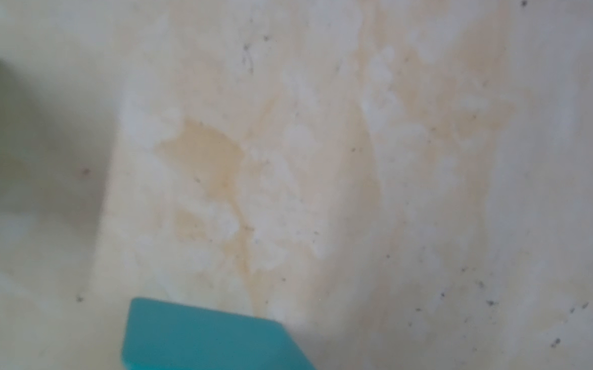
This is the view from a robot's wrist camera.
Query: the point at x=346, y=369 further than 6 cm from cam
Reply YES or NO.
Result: YES
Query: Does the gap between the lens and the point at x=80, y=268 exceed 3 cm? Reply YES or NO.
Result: YES
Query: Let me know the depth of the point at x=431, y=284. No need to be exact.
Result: About 11 cm.
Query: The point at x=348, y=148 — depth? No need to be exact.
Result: The depth is 10 cm.
